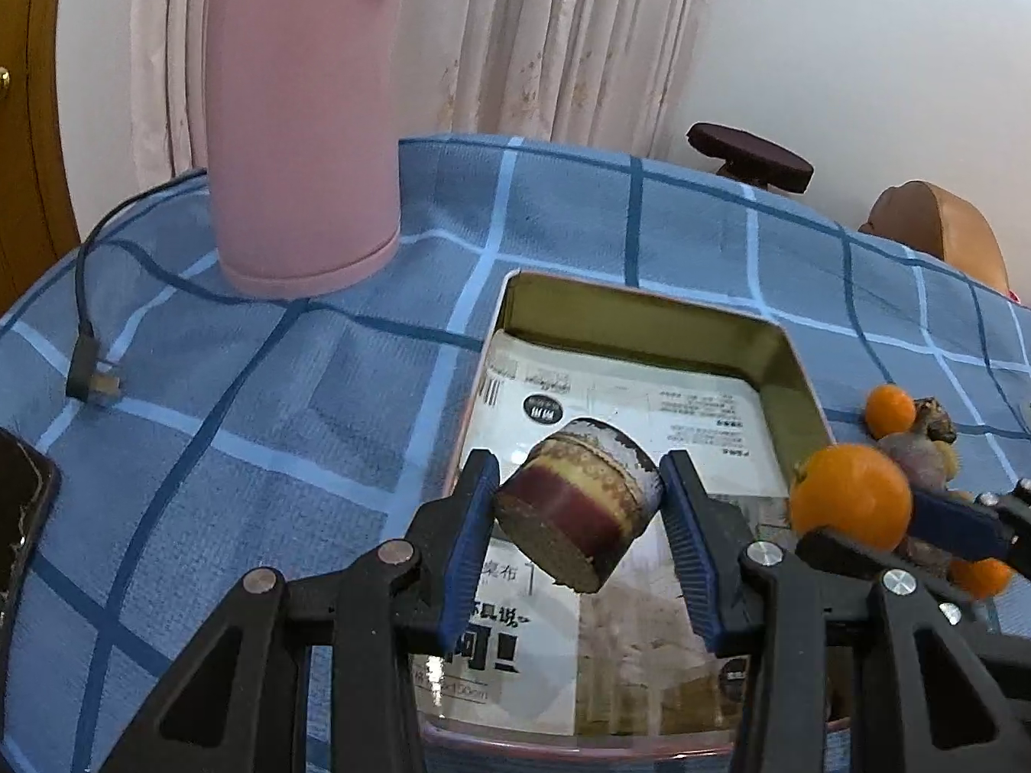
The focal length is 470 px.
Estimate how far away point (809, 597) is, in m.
0.062
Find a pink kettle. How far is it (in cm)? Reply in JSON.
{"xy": [303, 106], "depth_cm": 19.2}
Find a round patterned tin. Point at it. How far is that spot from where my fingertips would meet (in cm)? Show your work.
Where the fingertips would meet: pixel (574, 464), depth ~ 13.1 cm
Round patterned tin: pixel (578, 511), depth ~ 9.4 cm
Ahead = object depth - fingertip depth = 9.4 - 13.1 = -3.7 cm
Right of the fingertips ~ 0.1 cm
Down from the fingertips ~ 0.1 cm
Distance = sqrt(ahead**2 + right**2 + down**2) = sqrt((-3.7)**2 + 0.1**2 + 0.1**2) = 3.7 cm
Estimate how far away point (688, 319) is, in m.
0.243
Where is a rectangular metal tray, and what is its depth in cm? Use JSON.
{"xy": [647, 313], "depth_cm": 24.3}
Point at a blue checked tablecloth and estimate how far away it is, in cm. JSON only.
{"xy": [265, 412], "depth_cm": 18.0}
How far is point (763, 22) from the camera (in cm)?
191.7
